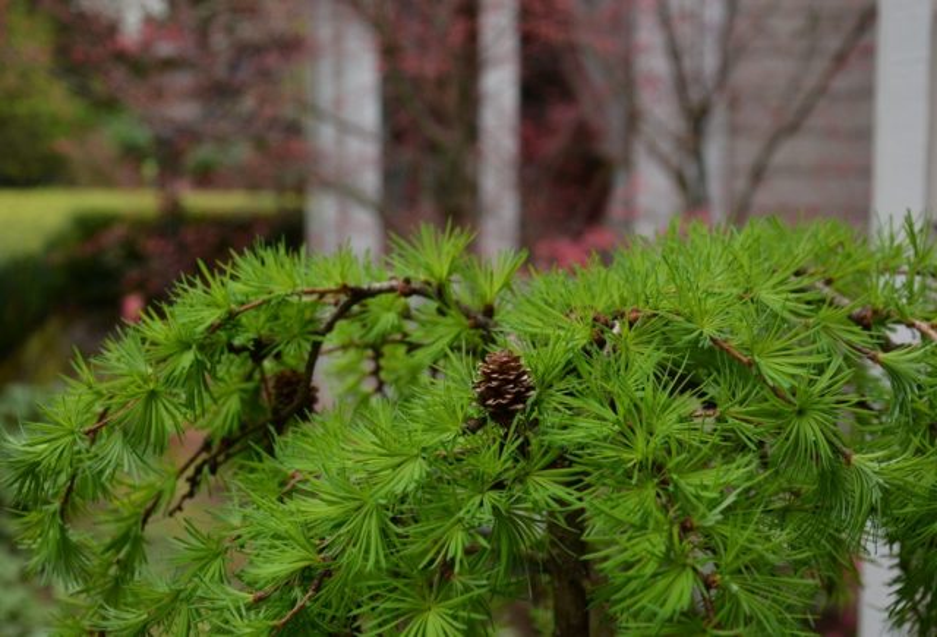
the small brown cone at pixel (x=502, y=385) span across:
2cm.
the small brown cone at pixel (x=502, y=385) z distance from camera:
54cm.
